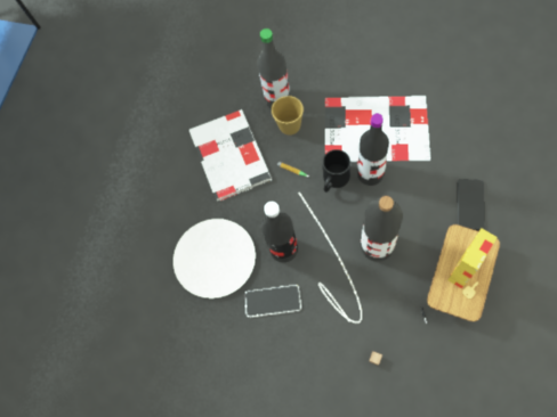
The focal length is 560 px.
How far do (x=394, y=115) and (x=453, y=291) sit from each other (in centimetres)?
55.6

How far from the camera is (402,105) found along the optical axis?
1.64 meters

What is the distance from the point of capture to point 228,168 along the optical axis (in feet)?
5.26

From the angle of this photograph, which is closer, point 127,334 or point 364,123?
point 127,334

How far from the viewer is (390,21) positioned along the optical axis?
175.9 centimetres

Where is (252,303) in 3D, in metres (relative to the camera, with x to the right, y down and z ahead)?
(-0.066, 0.247, 1.464)

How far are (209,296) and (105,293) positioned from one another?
0.28m

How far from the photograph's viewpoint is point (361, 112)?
1.65 m

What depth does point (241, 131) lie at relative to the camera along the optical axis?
1.64m

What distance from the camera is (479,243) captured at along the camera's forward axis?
1221 millimetres

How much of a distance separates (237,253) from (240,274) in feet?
0.20

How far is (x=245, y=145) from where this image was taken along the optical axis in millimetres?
1625

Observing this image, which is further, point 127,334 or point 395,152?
point 395,152

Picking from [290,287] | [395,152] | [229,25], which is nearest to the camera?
[290,287]

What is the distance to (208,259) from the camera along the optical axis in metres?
1.52

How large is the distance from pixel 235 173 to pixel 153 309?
0.43 metres

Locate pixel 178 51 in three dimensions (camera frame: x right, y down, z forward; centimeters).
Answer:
(-31.1, -49.0, 179.1)
